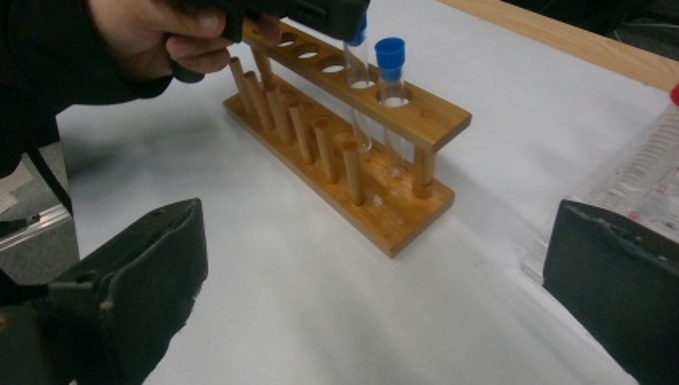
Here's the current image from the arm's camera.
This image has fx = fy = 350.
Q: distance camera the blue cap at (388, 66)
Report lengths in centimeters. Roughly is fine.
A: 19 cm
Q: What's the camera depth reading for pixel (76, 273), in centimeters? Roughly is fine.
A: 6 cm
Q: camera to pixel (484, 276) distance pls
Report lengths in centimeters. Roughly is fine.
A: 23 cm
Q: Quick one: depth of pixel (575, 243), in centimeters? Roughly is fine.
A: 8 cm
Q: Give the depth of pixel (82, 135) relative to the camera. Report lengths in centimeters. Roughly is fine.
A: 38 cm
